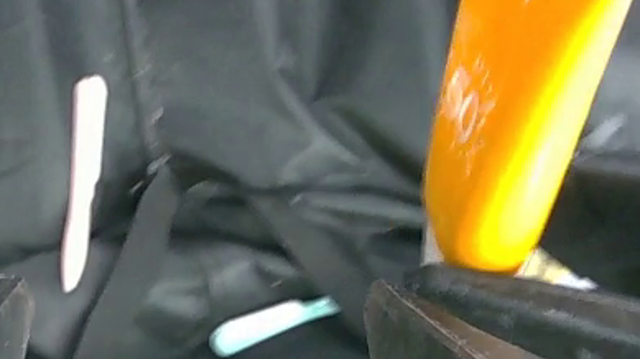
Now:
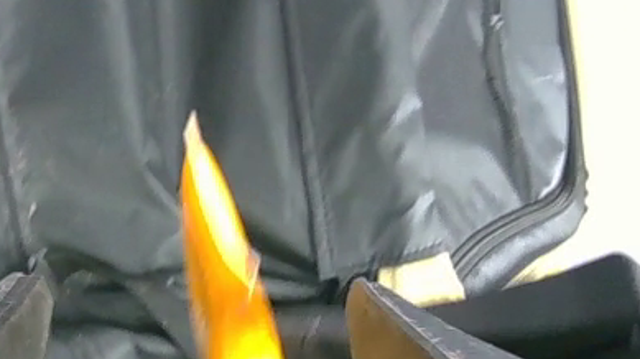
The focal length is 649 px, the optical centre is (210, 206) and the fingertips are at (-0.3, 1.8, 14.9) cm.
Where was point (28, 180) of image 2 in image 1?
[155, 84]
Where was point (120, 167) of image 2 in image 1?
[251, 74]
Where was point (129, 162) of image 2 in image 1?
[260, 69]
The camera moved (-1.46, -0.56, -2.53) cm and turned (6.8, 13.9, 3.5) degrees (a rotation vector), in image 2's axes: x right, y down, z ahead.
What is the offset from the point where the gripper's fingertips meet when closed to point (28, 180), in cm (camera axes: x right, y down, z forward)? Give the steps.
In image 1: (155, 84)
Lens distortion: small
With the camera's turn undone = (155, 84) rotated by (-6.8, -13.9, -3.5) degrees = (-14, 167)
Parallax in x = -14 - 28 = -42 px
Pixels from centre = -14 - 210 = -224 px
Depth = (focal length · move right - pixels from centre · move ahead) / parallax = (649 · (-1.46) - (-224) · (-2.53)) / (-42) = (-947.54 - 566.72) / (-42) = -1514.26 / (-42) = 36.1 cm
Right of the camera = (x - centre x) · depth / focal length = (28 - 210) · 36.1 / 649 = -10.1 cm
Down from the camera = (y - centre y) · depth / focal length = (180 - 206) · 36.1 / 649 = -1.4 cm
From the fingertips = (right, down, depth) - fingertips = (-10.1, -1.4, 36.1) - (-0.3, 1.8, 14.9) = (-9.8, -3.2, 21.2) cm
Between the fingers? no
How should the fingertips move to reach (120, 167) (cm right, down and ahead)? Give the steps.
In image 1: (251, 74)
Lens distortion: small
With the camera's turn undone = (251, 74) rotated by (-6.8, -13.9, -3.5) degrees = (87, 154)
Parallax in x = 87 - 120 = -33 px
Pixels from centre = 87 - 210 = -123 px
Depth = (focal length · move right - pixels from centre · move ahead) / parallax = (649 · (-1.46) - (-123) · (-2.53)) / (-33) = (-947.54 - 311.19) / (-33) = -1258.73 / (-33) = 38.1 cm
Right of the camera = (x - centre x) · depth / focal length = (120 - 210) · 38.1 / 649 = -5.3 cm
Down from the camera = (y - centre y) · depth / focal length = (167 - 206) · 38.1 / 649 = -2.3 cm
From the fingertips = (right, down, depth) - fingertips = (-5.3, -2.3, 38.1) - (-0.3, 1.8, 14.9) = (-5.0, -4.1, 23.2) cm
Between the fingers? no
